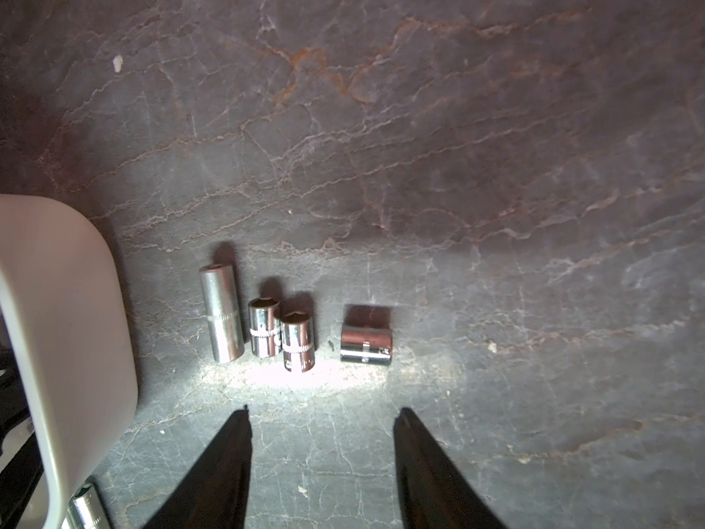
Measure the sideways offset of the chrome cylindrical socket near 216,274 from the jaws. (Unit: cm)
Left 5.2 cm.
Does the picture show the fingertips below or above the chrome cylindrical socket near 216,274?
Below.
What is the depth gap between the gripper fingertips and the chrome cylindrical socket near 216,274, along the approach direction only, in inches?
Around 2.7 in.
